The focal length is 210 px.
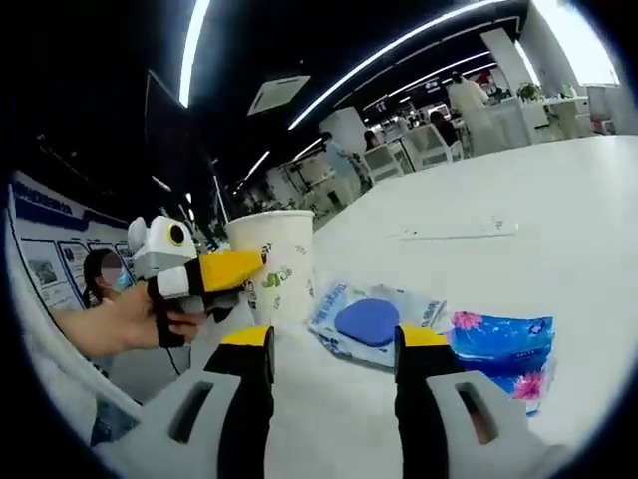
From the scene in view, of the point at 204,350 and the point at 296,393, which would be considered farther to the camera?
the point at 204,350

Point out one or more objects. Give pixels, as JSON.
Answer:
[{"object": "blue floral tissue pack", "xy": [500, 351]}, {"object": "white table", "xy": [517, 180]}]

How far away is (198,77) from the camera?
64.45 inches

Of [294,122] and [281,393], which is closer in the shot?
[281,393]

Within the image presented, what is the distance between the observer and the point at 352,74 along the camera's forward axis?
3475mm

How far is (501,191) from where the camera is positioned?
0.377 meters

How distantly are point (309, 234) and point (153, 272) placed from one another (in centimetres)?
16.0

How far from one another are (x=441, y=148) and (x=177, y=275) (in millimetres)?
2620

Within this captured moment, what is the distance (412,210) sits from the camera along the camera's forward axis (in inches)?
22.79

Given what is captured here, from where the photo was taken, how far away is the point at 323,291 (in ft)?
1.426

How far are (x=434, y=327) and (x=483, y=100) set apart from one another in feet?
8.760

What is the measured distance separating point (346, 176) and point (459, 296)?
3.736 m

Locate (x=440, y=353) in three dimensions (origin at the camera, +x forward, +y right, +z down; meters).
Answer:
(0.070, 0.047, 0.052)

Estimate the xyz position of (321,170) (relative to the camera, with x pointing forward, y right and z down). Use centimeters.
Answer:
(509.8, -21.2, -157.4)

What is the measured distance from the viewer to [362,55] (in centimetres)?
285.6

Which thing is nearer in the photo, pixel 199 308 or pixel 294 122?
pixel 199 308

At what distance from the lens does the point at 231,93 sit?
7.859 feet

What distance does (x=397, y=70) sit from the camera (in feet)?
13.842
